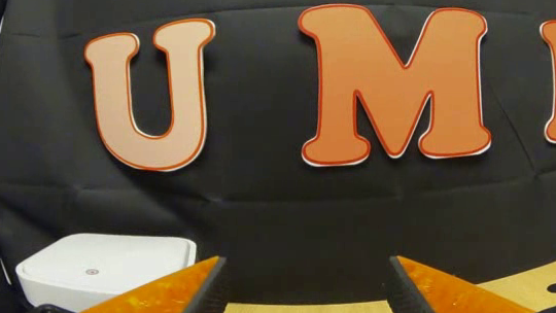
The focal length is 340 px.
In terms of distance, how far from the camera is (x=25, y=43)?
61.9 cm

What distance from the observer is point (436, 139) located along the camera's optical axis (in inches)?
22.04

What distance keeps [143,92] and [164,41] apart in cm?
12.8

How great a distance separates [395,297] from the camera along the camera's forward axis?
0.450 feet

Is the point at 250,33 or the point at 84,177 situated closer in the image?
the point at 250,33

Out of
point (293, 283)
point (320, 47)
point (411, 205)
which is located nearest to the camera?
point (320, 47)

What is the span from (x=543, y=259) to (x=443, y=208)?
1.244ft

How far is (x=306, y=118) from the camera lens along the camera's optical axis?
58.4 centimetres

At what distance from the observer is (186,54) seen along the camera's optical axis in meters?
0.579

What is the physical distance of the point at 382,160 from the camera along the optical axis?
1.917ft

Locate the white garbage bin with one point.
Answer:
[103,269]

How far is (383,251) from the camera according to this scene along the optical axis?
638 mm

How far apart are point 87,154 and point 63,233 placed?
0.242 metres

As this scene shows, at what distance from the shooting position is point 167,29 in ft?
1.902

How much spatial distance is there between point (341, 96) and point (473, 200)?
373mm

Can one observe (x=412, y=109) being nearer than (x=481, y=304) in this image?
No

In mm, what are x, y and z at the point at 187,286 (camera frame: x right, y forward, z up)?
(-40, 132, -66)

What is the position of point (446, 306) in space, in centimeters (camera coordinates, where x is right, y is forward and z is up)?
(6.0, 10.0, -6.6)
